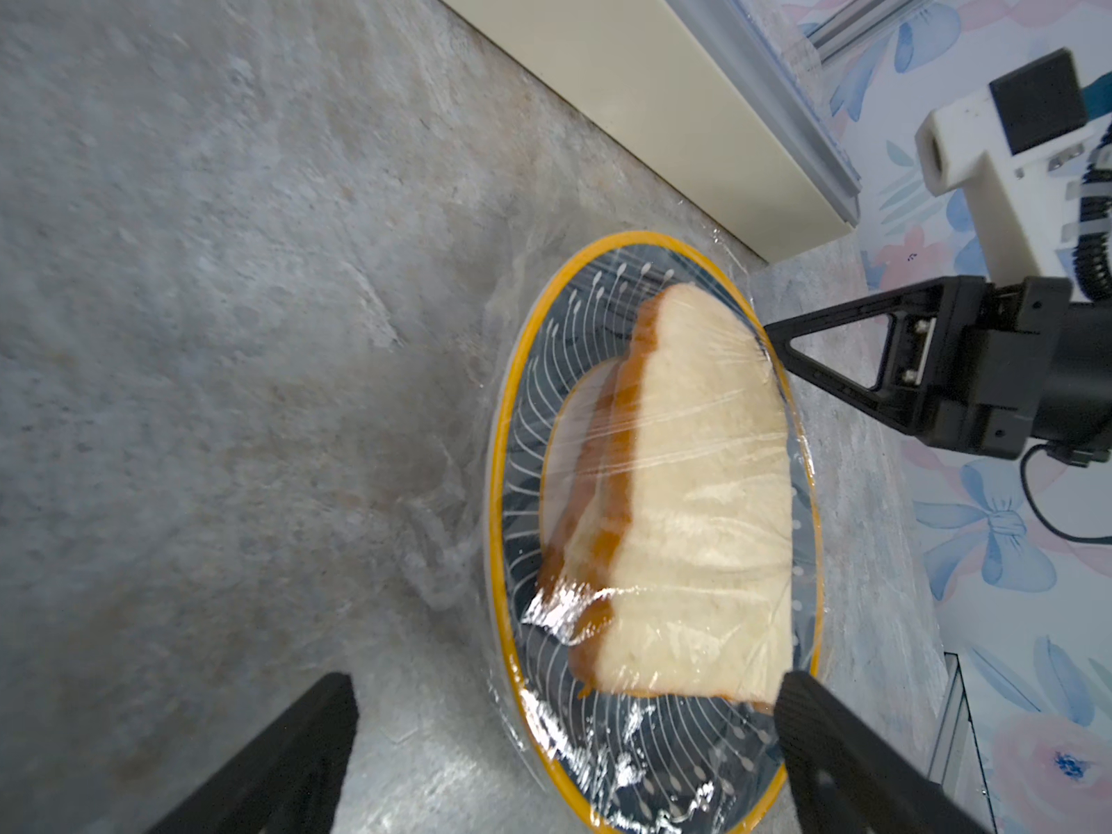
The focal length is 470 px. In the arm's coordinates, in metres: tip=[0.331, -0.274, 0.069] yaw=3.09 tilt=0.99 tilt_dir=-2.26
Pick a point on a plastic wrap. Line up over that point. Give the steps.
Plastic wrap: pixel (700, 504)
Where the gripper would land: (506, 670)
Gap right in the image ≈ 0.067 m
Gap up in the image ≈ 0.041 m
Image right, in the arm's axes = (cos(yaw), sin(yaw)) = (cos(3.09), sin(3.09)) = (-0.999, 0.052)
Image up, in the arm's axes = (-sin(yaw), cos(yaw)) = (-0.052, -0.999)
Move = gap right · image right + gap up · image up = 0.067 · (-0.999, 0.052) + 0.041 · (-0.052, -0.999) = (-0.069, -0.037) m
Target = tip + move = (0.331, -0.274) + (-0.069, -0.037) = (0.262, -0.311) m
Distance to move = √((-0.069)² + (-0.037)²) = 0.078 m
Lined up before moving (within 0.02 m)? 0.078 ≥ 0.02, so no
